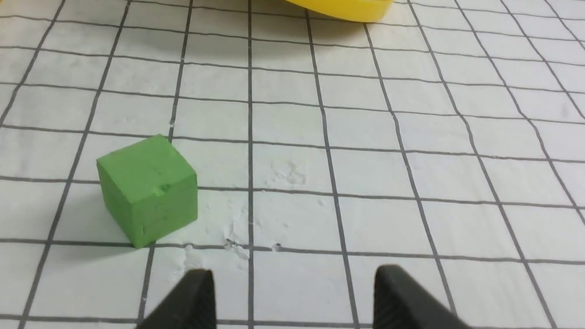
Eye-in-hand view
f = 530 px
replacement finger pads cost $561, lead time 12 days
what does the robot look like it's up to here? probably going to pick up a block
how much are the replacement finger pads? $561
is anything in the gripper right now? no, it's empty
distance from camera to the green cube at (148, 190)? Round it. The green cube at (148, 190) sits about 0.23m away.
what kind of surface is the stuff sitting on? white surface with a dark grid of lines
